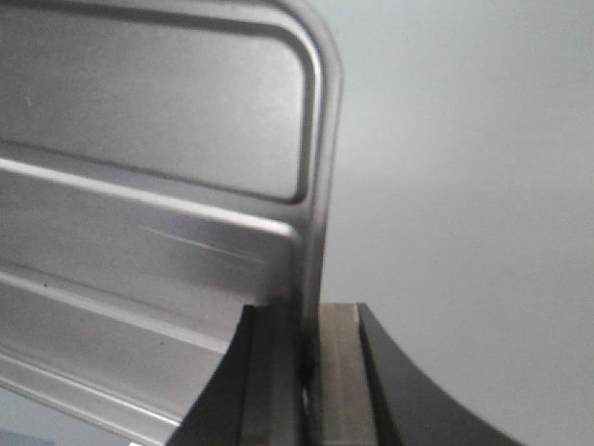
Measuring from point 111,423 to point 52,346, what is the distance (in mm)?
40

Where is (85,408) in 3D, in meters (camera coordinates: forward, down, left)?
(0.160, 0.062, 0.070)

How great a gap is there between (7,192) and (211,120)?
70 mm

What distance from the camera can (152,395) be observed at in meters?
0.165

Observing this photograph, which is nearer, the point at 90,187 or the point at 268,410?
the point at 268,410

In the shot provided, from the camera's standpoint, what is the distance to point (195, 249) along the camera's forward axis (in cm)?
11.7

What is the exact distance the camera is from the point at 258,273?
11.4cm

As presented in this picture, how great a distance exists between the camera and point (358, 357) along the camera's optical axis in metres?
0.100

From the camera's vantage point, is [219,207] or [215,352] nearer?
[219,207]

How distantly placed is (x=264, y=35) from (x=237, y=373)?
0.068 m

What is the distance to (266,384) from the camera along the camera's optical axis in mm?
87

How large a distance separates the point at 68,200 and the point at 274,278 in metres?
0.065

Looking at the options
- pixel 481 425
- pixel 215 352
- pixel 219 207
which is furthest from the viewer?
pixel 215 352

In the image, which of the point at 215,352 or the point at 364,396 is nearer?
the point at 364,396

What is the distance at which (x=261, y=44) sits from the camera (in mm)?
99

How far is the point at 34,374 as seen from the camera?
0.548ft

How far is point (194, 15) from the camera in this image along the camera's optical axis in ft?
0.329

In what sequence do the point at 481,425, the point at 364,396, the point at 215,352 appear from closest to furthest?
the point at 481,425, the point at 364,396, the point at 215,352

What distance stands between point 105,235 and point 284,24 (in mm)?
85

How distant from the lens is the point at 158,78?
109mm

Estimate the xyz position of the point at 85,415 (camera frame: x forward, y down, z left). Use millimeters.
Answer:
(159, 63, 70)

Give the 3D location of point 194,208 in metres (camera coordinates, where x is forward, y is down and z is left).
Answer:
(0.113, -0.004, 0.024)

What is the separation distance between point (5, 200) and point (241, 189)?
0.077 meters
